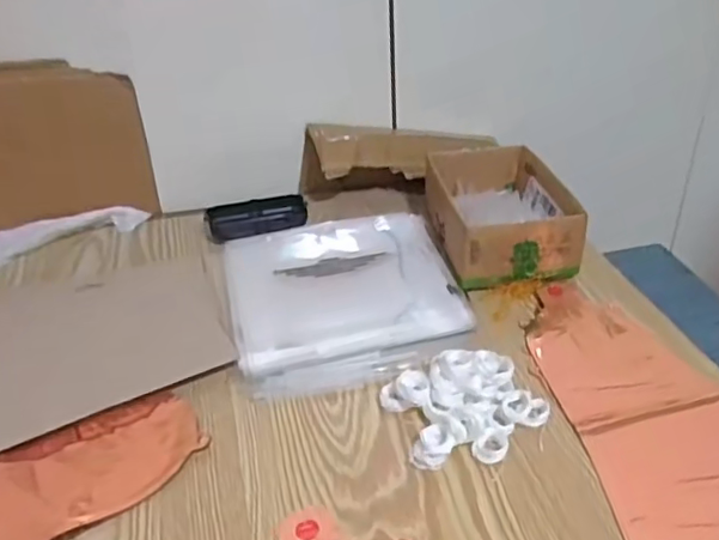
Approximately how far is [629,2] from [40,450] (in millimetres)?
914

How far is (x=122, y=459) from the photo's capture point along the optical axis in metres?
0.515

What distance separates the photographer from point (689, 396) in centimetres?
51.3

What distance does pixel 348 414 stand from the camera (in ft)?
1.797

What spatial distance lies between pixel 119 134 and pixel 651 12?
2.400 ft

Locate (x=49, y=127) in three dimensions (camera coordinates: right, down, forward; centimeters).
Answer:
(-31.0, -14.4, 71.5)

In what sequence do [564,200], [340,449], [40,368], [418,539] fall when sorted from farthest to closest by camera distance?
[564,200]
[40,368]
[340,449]
[418,539]

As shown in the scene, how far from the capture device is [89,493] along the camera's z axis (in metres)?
0.493

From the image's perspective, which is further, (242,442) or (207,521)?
(242,442)

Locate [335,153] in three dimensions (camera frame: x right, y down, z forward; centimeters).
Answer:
(-2.8, -13.9, 82.1)

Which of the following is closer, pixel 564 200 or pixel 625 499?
pixel 625 499

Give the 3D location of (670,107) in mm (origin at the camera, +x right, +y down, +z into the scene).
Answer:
(465, -244, 979)

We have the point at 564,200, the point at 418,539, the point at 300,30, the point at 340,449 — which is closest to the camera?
the point at 418,539

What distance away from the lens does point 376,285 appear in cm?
67.6

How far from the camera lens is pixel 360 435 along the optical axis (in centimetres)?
52.7

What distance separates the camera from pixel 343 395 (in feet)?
1.852

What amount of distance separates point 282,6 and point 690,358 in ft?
1.871

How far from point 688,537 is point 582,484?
0.248 ft

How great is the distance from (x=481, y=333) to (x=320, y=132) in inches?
13.34

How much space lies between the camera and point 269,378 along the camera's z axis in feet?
1.894

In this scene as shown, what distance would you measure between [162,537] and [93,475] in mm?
78

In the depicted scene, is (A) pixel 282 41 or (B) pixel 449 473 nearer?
(B) pixel 449 473

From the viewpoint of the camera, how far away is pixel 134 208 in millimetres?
815
